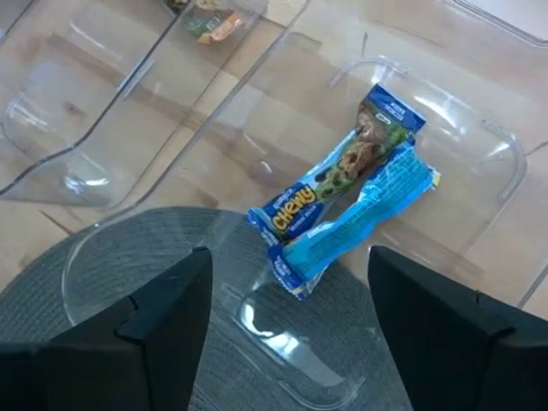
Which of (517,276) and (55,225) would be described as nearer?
(517,276)

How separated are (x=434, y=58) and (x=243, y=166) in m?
0.161

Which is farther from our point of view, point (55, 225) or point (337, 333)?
point (55, 225)

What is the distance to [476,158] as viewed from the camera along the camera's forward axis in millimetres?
257

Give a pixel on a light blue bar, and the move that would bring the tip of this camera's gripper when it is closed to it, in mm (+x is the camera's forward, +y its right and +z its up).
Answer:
(357, 217), offset (117, 43, 11)

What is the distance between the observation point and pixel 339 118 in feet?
0.905

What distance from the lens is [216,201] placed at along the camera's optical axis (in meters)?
0.278

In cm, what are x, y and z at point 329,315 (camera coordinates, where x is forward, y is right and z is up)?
(25.0, 3.7, -7.4)

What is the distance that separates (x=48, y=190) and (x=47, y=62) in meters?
0.119

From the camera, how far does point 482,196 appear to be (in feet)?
0.825

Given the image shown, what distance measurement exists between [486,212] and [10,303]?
14.06 inches

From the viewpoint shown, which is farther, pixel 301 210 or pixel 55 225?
pixel 55 225

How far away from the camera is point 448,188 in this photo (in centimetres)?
25.5

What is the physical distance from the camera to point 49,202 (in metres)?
0.298

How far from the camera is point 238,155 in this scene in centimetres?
28.2

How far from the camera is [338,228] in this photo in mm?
228

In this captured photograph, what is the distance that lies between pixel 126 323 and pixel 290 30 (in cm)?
28.5

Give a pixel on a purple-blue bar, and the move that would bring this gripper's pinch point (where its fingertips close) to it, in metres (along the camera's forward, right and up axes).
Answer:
(340, 171), offset (0.133, 0.035, 0.040)

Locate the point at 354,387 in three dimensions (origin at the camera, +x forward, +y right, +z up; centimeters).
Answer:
(24.0, 5.2, -11.7)
